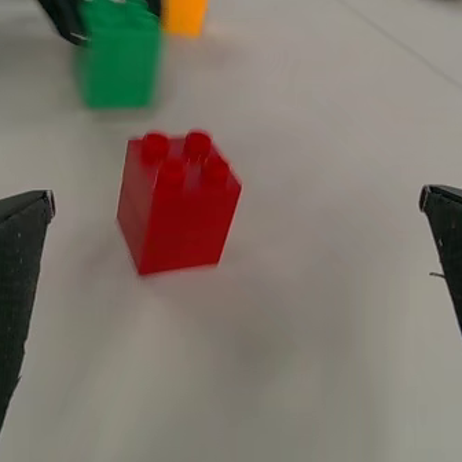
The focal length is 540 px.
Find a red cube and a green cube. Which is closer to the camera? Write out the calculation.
Red cube: pixel (179, 190), depth ≈ 17.3 cm
Green cube: pixel (118, 65), depth ≈ 25.1 cm
Comparison: 17.3 < 25.1
Closer to the camera: red cube
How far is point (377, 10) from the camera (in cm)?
53.3
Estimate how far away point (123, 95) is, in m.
0.265
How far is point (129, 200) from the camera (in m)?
0.190
